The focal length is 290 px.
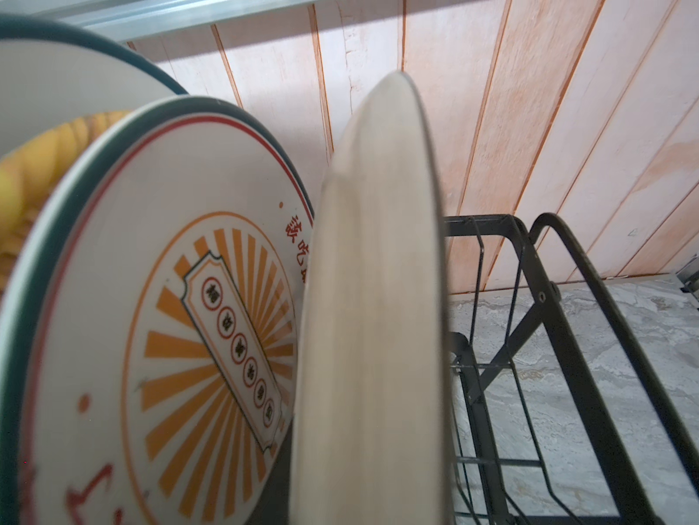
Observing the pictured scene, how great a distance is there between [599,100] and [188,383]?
37.1 cm

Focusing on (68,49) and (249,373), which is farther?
(249,373)

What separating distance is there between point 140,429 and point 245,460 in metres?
0.054

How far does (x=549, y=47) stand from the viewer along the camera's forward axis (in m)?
0.242

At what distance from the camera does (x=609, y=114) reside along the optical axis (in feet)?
0.942

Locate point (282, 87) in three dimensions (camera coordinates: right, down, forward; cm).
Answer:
(-5.8, -14.0, 24.3)

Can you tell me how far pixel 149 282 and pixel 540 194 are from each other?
393mm

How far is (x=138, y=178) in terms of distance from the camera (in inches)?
2.53

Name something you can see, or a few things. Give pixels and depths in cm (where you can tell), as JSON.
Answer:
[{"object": "orange sunburst", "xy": [198, 340], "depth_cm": 9.0}, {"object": "cream round plate", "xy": [371, 318]}]

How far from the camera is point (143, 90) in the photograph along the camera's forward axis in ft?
0.322

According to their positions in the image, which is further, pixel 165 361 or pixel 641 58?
pixel 641 58

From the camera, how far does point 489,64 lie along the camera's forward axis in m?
0.247

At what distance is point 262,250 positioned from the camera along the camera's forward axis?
131 millimetres

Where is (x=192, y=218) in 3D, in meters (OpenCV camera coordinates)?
(-0.049, -0.013, 0.087)

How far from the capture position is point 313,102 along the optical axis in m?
0.255

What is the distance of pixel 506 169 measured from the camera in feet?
1.057

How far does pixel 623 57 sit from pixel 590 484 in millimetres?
369

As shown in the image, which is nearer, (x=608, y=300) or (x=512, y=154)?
(x=608, y=300)
